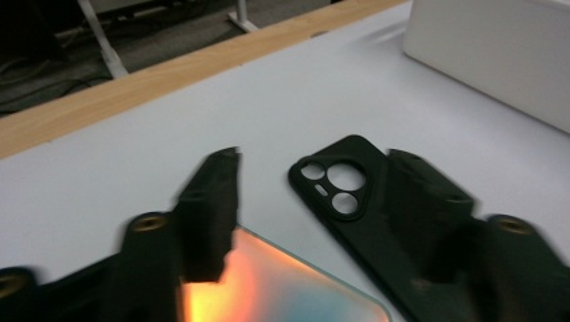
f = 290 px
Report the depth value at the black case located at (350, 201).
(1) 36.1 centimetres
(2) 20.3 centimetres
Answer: (2)
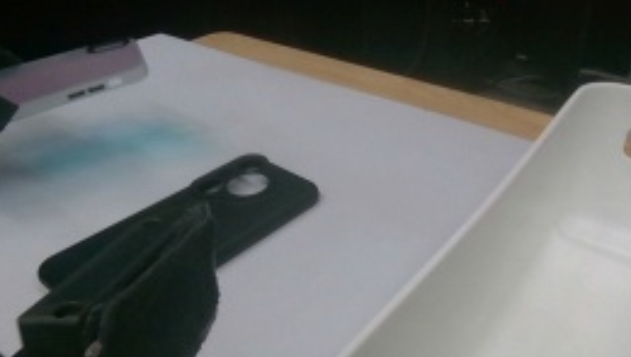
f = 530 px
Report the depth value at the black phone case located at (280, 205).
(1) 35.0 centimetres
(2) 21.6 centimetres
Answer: (1)
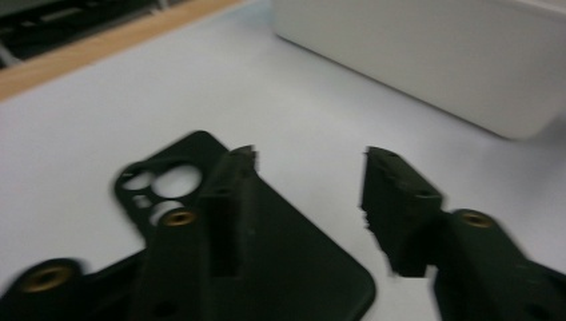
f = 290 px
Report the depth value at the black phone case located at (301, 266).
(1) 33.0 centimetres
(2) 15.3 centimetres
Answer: (2)
